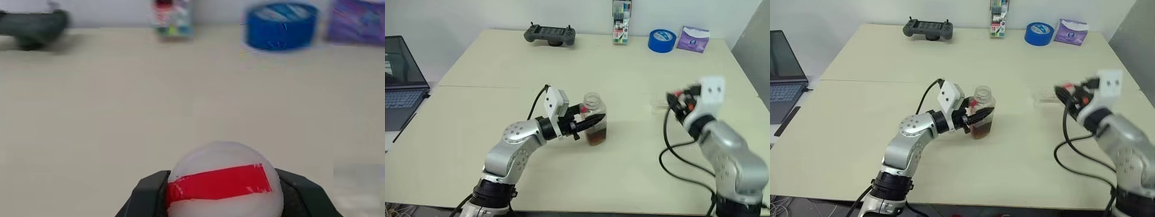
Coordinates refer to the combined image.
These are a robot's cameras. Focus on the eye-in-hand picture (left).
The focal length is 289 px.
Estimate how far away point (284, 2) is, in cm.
52.0
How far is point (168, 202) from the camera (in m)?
0.082
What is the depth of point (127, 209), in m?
0.072
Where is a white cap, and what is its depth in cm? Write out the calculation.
Position in the image: (224, 204)
Edges: (167, 207), (283, 207)
Apparent span = 283 - 167 = 116 px
True span ≈ 3.2 cm
Depth = focal length * true span / apparent span = 289 * 3.2 / 116 = 8.0 cm
